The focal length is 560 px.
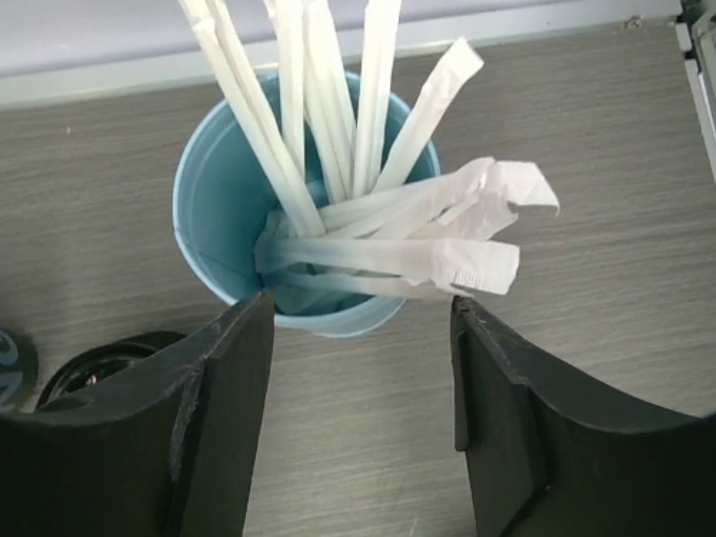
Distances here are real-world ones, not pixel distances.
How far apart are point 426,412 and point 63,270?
257 millimetres

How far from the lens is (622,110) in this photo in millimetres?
378

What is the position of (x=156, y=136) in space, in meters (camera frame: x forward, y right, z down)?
(0.388, -0.141, -0.092)

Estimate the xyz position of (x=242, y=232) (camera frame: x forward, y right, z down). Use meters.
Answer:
(0.312, -0.064, -0.021)

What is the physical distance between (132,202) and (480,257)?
29.5 centimetres

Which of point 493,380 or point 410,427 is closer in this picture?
point 493,380

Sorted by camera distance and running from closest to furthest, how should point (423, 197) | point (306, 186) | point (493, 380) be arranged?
point (493, 380) → point (423, 197) → point (306, 186)

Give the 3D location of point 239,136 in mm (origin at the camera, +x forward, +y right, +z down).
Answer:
(249, -53, -59)

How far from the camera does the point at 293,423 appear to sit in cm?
35.6

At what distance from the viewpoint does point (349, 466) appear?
0.351 m

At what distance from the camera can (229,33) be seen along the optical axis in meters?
0.194

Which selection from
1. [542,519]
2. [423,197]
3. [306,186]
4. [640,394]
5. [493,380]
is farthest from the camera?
[640,394]

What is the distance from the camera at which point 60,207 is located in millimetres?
384

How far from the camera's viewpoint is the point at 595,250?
0.365 metres

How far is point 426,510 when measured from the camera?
0.346m

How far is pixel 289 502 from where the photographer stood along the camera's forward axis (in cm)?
35.0

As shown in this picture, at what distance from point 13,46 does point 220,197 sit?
0.242 meters

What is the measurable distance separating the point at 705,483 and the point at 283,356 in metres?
0.330

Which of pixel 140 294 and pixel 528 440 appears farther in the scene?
pixel 140 294

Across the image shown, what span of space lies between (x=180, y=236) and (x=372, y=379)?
0.179 m

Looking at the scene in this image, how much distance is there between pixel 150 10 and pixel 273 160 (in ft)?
0.664

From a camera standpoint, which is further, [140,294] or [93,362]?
[140,294]

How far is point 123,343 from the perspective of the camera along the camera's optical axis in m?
0.286
